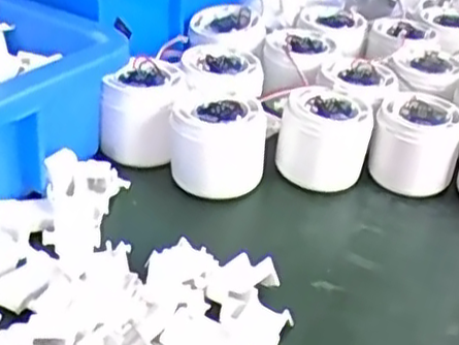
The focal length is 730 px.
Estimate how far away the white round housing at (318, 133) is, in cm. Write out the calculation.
Opposite edges: (322, 86), (322, 192)
Physical size: about 7.0 cm
Size in the image = 192 - 86 = 106 px
Distance = focal length * physical size / size in the image = 730 * 7.0 / 106 = 48.2 cm
